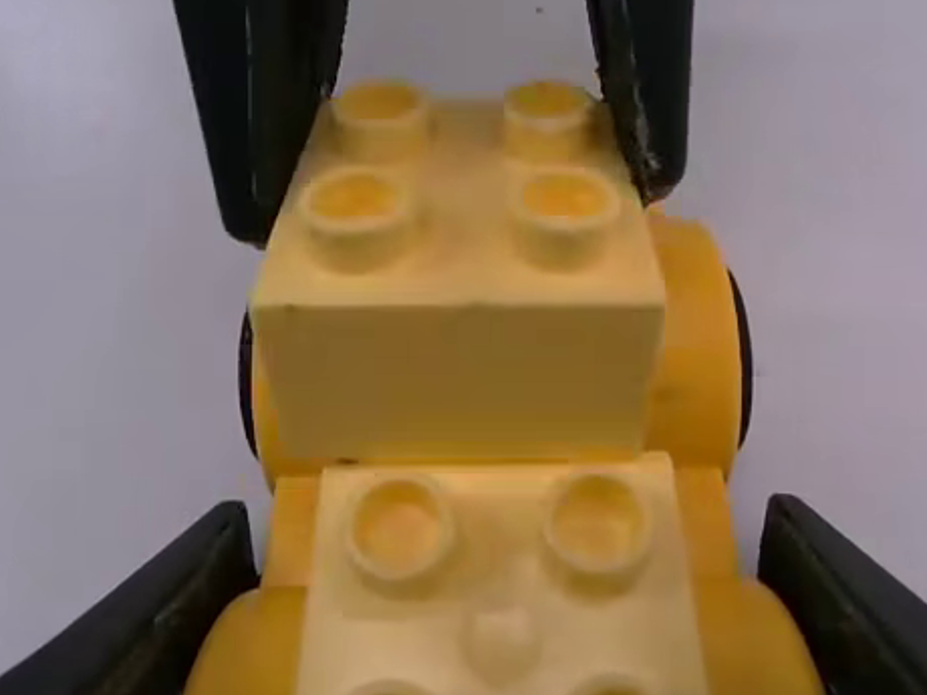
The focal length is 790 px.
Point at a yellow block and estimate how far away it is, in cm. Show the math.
Position in the image: (460, 289)
Opposite edges: (260, 274), (657, 268)
Span in pixels = sqrt((657 - 260)**2 + (274 - 268)**2) = 397 px
Real span ~ 3.3 cm
Distance from the camera = focal length * real span / span in pixels = 790 * 3.3 / 397 = 6.6 cm
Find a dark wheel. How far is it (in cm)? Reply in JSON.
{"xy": [246, 399], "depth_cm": 9.3}
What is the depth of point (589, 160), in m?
0.08
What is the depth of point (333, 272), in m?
0.07
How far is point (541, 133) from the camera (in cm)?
7.7
